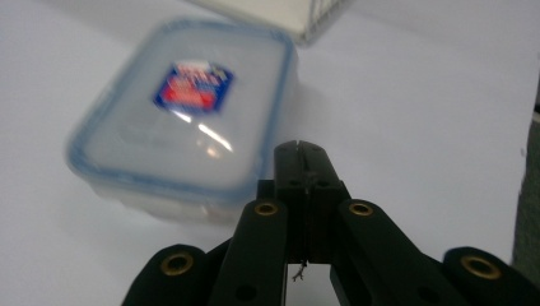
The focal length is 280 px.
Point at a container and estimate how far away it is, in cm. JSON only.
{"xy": [185, 109], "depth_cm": 13.7}
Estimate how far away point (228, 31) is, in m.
0.175
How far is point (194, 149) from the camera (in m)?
0.125
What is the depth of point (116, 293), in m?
0.137
